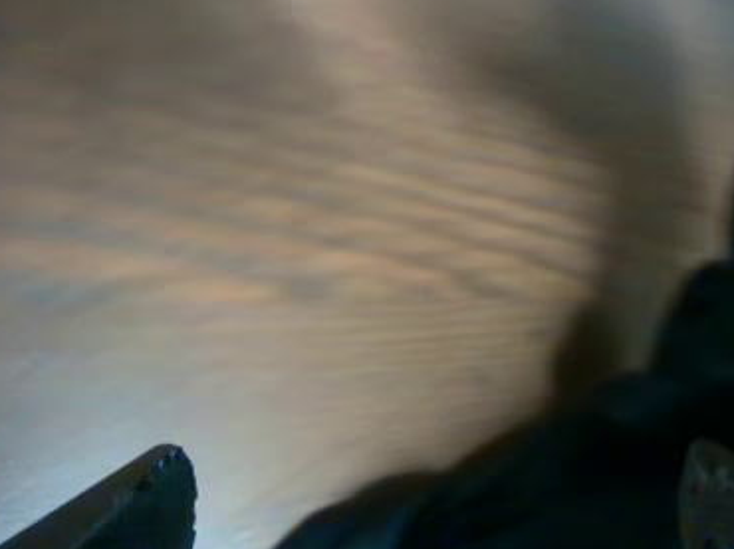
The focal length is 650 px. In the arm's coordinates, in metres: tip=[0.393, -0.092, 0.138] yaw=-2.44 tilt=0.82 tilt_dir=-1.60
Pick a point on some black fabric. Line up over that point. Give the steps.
Black fabric: pixel (566, 520)
Spot straight below the gripper: (164, 386)
Gap right in the picture ≈ 0.144 m
Gap up in the picture ≈ -0.055 m
Picture right, in the arm's axes = (cos(yaw), sin(yaw)) = (cos(-2.44), sin(-2.44)) = (-0.764, -0.645)
Picture up, in the arm's axes = (-sin(yaw), cos(yaw)) = (0.645, -0.764)
Move = gap right × picture right + gap up × picture up = 0.144 × (-0.764, -0.645) + (-0.055) × (0.645, -0.764) = (-0.145, -0.051) m
New position = tip + move = (0.393, -0.092) + (-0.145, -0.051) = (0.248, -0.143) m
Distance to move = √((-0.145)² + (-0.051)²) = 0.154 m
Already lined up (within 0.02 m)? 0.154 ≥ 0.02, so no
